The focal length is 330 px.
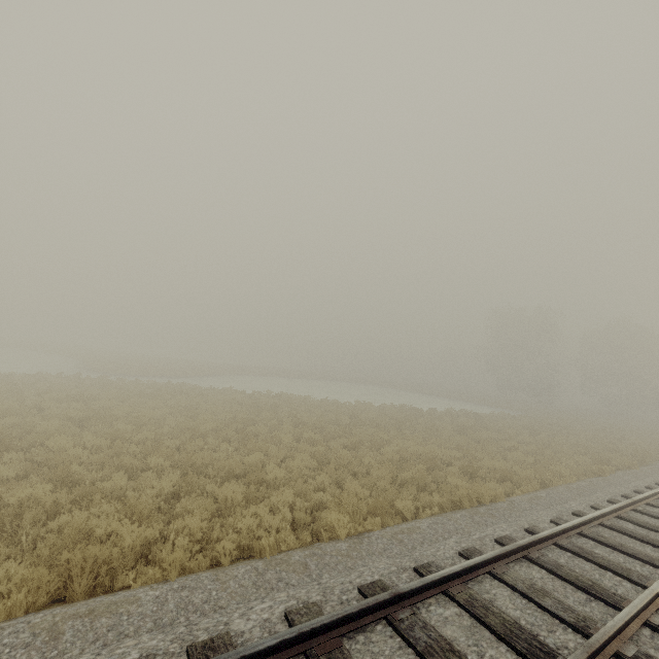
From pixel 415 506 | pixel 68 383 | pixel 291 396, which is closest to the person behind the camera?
pixel 415 506

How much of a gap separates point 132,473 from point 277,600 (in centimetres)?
652

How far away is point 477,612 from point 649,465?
17.5 metres

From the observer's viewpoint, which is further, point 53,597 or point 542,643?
point 53,597

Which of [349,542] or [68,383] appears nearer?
[349,542]

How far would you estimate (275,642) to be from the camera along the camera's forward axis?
3248 millimetres

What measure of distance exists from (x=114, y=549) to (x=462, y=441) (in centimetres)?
1454

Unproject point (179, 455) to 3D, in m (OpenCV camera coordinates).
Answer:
(-4.59, 3.86, 10.09)

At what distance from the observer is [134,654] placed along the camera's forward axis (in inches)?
126

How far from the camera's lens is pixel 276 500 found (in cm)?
751

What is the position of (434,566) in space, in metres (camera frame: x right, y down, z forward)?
(1.61, 3.66, 5.07)

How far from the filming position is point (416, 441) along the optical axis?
14.7m

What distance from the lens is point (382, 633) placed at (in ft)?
12.4

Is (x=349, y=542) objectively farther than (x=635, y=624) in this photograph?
Yes

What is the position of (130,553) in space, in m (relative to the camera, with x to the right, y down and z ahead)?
(-3.13, 3.51, 5.17)

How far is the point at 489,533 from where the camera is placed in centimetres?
650

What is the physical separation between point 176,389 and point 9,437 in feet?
43.7

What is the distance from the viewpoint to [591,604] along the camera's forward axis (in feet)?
15.4

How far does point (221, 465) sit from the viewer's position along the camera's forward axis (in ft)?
29.2

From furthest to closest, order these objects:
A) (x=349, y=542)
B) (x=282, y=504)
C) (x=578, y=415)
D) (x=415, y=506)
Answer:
(x=578, y=415) > (x=415, y=506) > (x=282, y=504) > (x=349, y=542)

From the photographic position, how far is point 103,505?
6223 mm
